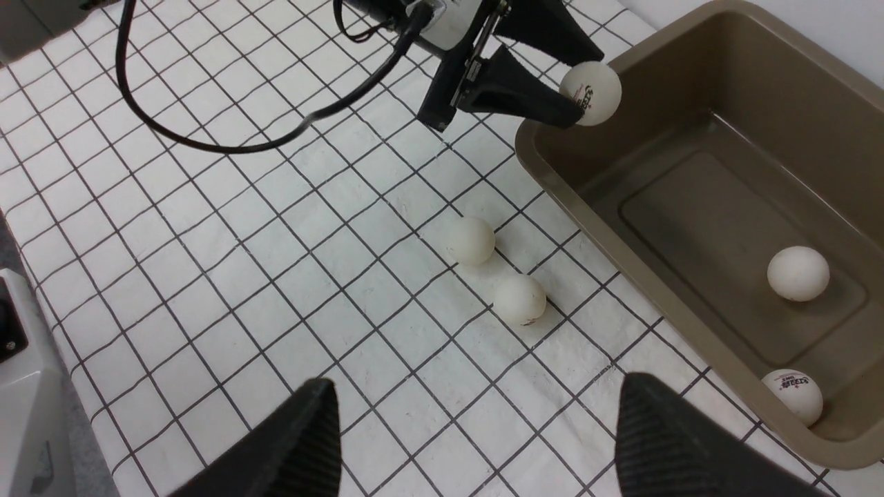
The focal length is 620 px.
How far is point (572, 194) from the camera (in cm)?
43.3
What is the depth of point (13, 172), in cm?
61.6
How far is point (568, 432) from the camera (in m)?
0.449
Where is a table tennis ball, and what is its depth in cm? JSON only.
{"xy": [590, 87], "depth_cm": 39.1}
